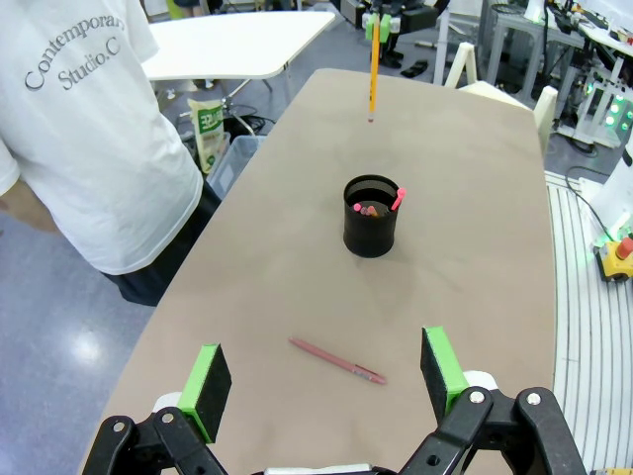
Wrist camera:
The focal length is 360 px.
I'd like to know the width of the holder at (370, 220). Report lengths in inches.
2.9in
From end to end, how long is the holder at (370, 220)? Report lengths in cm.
12.5cm
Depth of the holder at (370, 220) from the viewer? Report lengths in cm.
48.2cm
